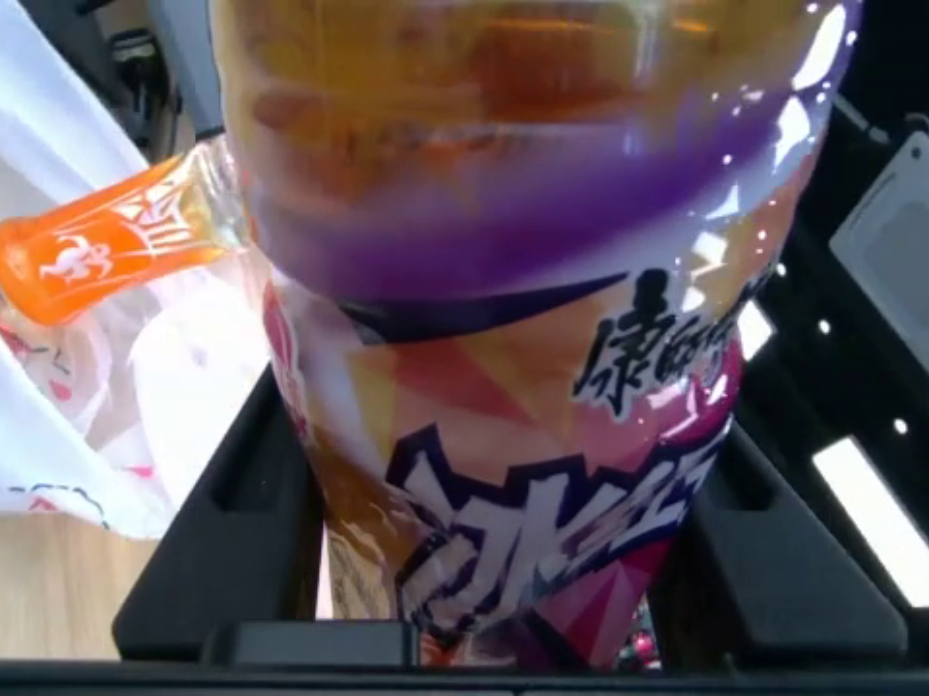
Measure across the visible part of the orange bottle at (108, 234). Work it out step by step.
Actual span ≈ 5.7 cm
Opposite edges: (92, 194), (129, 286)
Span in pixels = √((129 − 92)² + (286 − 194)²) = 99 px
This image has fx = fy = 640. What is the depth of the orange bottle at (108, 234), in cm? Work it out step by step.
Depth = focal length × actual span ÷ span in pixels = 640 × 5.7 ÷ 99 = 36.8 cm
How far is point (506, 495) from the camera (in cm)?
7.1
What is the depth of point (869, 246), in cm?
323.9
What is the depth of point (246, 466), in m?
0.09
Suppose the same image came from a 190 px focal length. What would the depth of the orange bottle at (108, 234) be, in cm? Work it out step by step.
Depth = focal length × actual span ÷ span in pixels = 190 × 5.7 ÷ 99 = 10.9 cm
